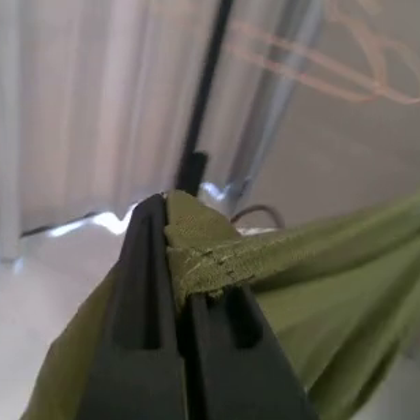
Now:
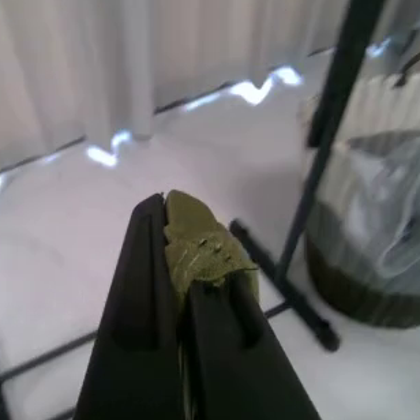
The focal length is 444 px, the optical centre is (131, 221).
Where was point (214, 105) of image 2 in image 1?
[80, 233]
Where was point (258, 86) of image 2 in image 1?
[120, 218]
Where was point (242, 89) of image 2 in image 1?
[106, 220]
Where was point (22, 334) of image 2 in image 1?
out of view
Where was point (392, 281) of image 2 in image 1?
hidden
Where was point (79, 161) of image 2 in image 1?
out of view
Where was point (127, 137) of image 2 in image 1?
out of view
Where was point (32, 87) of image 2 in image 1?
out of view
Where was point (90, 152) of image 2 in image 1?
out of view
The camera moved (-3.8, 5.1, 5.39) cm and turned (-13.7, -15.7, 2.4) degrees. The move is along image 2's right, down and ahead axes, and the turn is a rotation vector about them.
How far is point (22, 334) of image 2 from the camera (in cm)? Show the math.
In image 1: out of view, so can't triangulate
Estimated depth ≈ 105.4 cm
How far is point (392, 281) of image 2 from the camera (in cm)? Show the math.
In image 1: hidden, so can't triangulate
Estimated depth ≈ 85.1 cm
